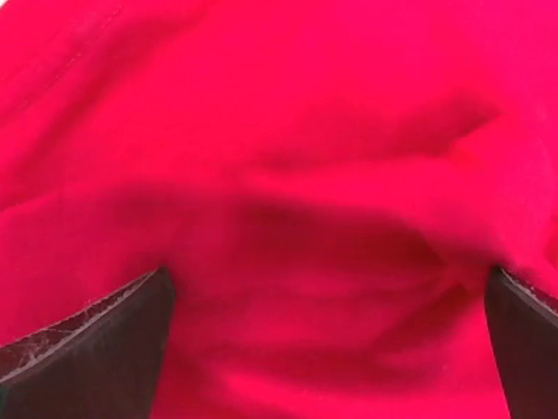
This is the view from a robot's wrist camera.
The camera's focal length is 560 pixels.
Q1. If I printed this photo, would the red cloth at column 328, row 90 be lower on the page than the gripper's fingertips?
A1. No.

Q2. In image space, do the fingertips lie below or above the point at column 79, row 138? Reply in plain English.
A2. The fingertips appear below the point at column 79, row 138 in the picture.

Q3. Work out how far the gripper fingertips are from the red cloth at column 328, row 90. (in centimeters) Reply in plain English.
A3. The straight-line distance between the gripper tips and the red cloth at column 328, row 90 is 5.3 centimetres.

